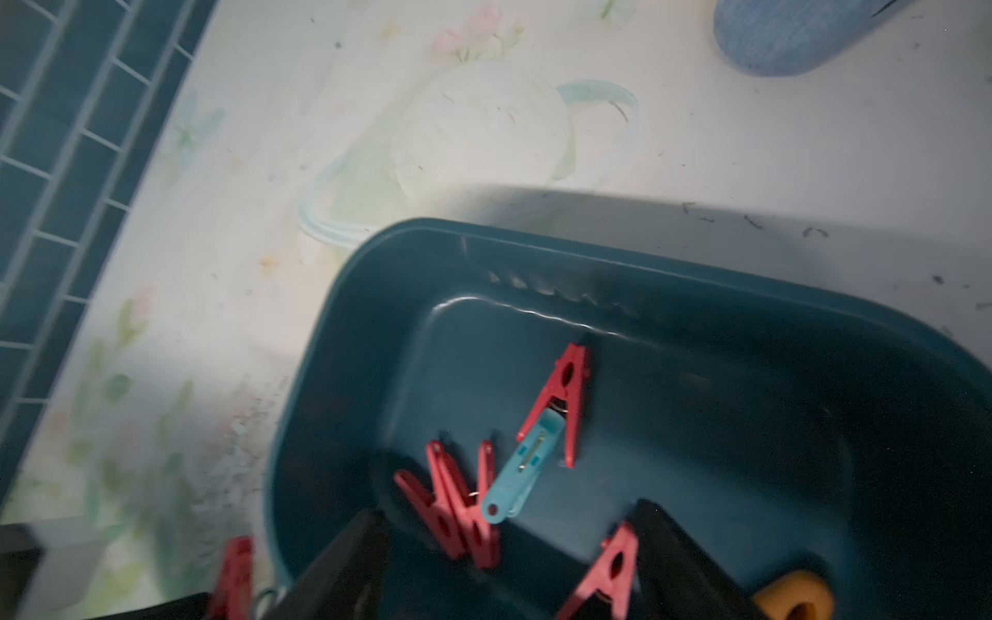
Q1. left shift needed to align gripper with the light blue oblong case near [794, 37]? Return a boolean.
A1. false

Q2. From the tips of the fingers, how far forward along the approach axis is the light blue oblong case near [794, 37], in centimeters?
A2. It's 13.6 centimeters.

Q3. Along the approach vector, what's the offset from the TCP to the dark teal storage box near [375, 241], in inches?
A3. Roughly 4.1 inches ahead of the tips.

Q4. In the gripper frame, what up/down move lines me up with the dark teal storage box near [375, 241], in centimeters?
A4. It's 4.4 centimeters up in the gripper's frame.

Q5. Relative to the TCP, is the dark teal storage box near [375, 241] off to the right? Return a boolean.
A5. false

